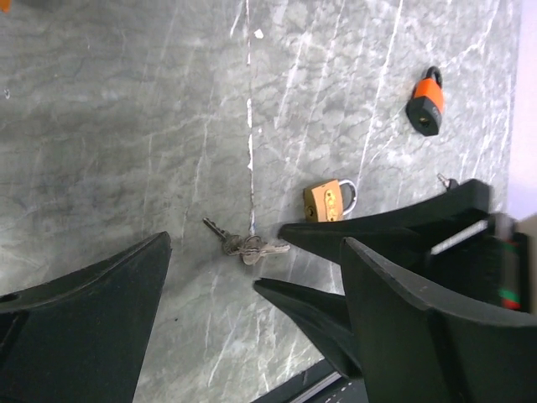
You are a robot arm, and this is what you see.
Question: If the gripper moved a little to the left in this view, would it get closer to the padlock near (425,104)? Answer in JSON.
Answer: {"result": "no"}

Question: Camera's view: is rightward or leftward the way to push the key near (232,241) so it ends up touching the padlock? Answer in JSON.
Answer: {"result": "rightward"}

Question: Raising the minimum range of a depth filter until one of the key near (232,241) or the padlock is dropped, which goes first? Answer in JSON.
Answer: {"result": "the key"}

